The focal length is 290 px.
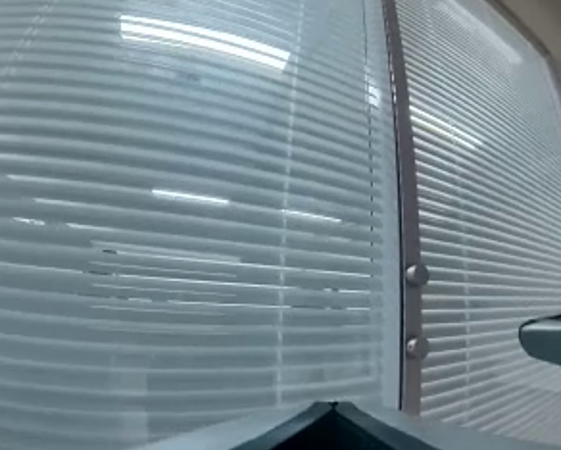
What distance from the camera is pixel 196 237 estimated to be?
0.945 feet

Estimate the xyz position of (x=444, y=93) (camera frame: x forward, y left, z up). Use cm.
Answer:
(48.1, -29.9, 26.0)

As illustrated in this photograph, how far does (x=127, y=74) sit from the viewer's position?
0.299 m

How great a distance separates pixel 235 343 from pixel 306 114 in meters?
0.284

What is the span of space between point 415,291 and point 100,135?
0.403m

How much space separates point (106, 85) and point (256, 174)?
19.0cm

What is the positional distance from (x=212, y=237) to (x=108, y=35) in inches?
10.61

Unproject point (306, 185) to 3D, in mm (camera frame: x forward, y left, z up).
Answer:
(342, -30, 47)

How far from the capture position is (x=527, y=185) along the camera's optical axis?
20.64 inches

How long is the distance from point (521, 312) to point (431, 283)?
0.272m

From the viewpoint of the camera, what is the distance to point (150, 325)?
0.831 feet

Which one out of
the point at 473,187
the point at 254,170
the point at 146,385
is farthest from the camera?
the point at 473,187

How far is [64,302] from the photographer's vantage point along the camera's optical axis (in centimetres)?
23.2

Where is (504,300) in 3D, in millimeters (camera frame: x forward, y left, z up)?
(412, -399, -127)

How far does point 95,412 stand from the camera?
214 millimetres

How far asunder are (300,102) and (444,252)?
29.4cm

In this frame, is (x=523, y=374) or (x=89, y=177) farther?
(x=523, y=374)

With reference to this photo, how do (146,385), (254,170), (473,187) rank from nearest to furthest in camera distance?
(146,385), (254,170), (473,187)

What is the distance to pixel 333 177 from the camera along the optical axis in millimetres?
356

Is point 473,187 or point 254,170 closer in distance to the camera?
point 254,170

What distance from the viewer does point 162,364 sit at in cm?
24.6

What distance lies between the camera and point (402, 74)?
1.437ft

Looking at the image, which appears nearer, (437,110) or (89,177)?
(89,177)
